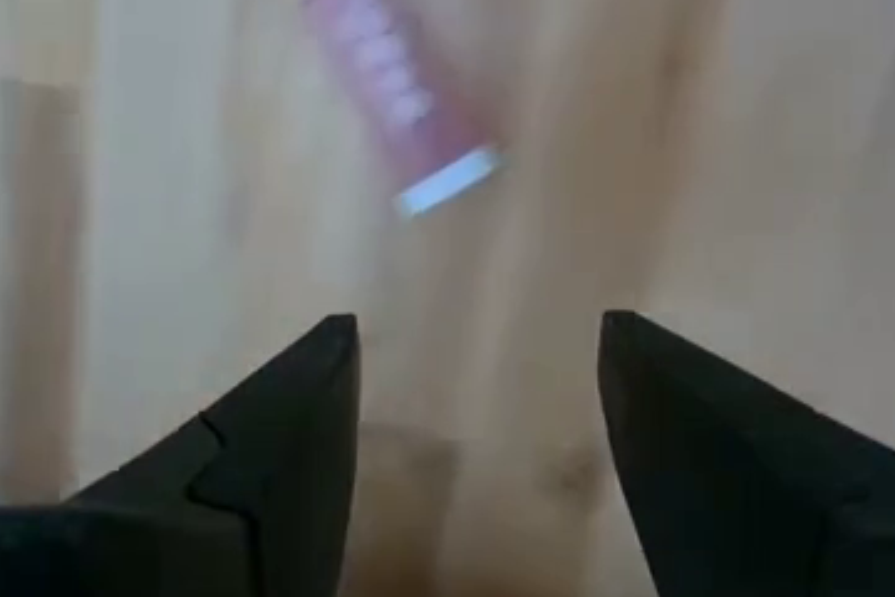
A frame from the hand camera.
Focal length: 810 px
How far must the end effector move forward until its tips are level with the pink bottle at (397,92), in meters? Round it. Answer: 0.13 meters
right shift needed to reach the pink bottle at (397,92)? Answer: No
